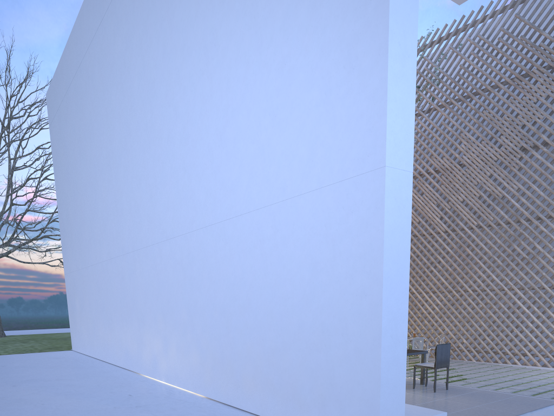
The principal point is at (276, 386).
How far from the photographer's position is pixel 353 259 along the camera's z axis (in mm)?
2241

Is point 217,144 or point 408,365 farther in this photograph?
point 408,365

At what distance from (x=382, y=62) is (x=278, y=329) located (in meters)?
1.46

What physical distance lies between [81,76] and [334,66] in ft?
16.8

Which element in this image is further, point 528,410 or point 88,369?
point 88,369

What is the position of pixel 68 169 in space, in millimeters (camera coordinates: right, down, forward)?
(-3241, -3375, 6918)

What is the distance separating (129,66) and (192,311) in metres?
2.64

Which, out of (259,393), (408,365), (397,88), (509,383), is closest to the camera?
(397,88)

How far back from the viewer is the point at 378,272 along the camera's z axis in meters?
2.12

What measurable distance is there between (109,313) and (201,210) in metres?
3.06

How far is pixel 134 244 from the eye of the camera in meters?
4.87

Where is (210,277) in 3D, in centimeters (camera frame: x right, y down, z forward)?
(-53, -87, 352)

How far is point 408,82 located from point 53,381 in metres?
4.41

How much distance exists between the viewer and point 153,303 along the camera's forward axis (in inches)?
181

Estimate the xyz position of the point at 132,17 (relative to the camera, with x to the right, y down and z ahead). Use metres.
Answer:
(-1.34, -3.45, 4.15)

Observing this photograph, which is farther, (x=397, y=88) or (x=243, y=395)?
(x=243, y=395)

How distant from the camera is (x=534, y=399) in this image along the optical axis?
11.5ft

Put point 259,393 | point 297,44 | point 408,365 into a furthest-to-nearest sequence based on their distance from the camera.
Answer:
1. point 408,365
2. point 259,393
3. point 297,44

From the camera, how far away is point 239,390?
3347 millimetres

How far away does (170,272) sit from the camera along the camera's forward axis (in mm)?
4146

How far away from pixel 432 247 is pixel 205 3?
4040 millimetres

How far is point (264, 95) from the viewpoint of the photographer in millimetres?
2668

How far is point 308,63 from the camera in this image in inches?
91.8
